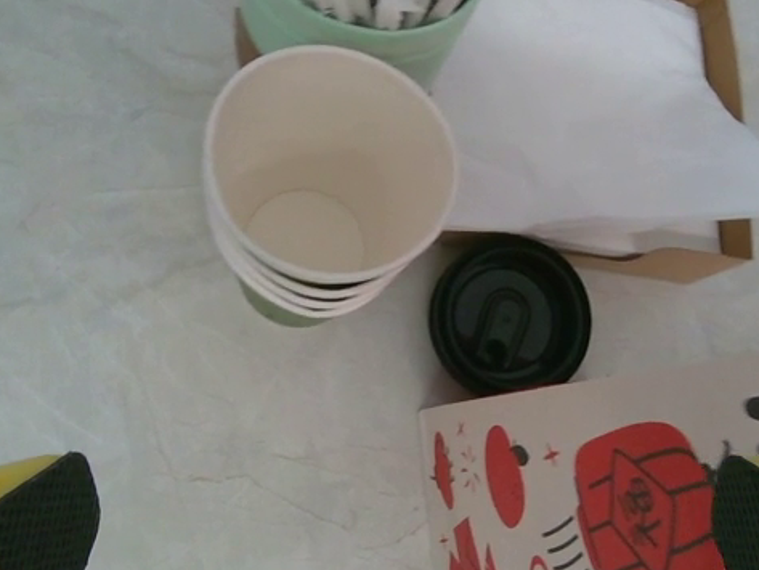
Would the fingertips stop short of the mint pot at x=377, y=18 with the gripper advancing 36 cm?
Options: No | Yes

No

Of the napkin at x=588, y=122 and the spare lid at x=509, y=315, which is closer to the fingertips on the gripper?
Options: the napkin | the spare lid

the spare lid

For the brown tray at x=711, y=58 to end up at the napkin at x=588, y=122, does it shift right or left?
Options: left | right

left

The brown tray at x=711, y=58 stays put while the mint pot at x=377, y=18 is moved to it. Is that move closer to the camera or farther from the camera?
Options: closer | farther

farther

